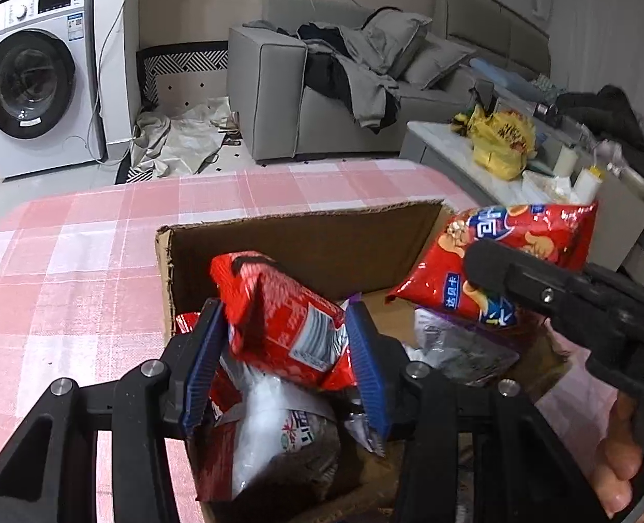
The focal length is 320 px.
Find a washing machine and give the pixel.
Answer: (34, 81)
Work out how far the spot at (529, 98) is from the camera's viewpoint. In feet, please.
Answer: About 8.3 ft.
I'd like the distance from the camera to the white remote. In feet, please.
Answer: I don't see a white remote.
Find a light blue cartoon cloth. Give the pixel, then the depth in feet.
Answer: I'd need a view that shows the light blue cartoon cloth, and this one doesn't.
